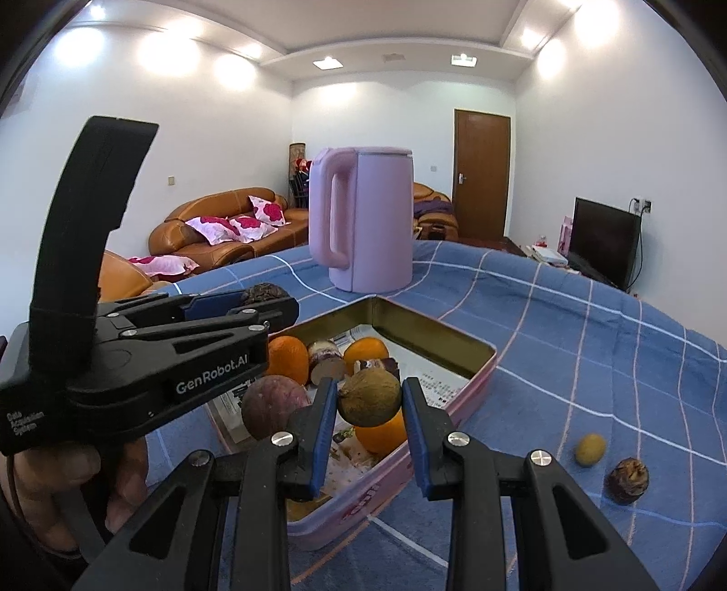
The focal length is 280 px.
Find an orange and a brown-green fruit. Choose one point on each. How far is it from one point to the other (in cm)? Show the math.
Orange: at (286, 353), depth ≈ 20.9 cm
Brown-green fruit: at (369, 398), depth ≈ 11.2 cm
Difference in the image plane ≈ 6.3 cm
Depth difference = 20.9 - 11.2 = 9.7 cm
Distance = √(difference in the image plane² + depth difference²) = √(6.3² + 9.7²) = 11.6 cm
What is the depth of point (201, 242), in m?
2.013
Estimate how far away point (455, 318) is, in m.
0.341
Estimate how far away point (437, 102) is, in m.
3.212
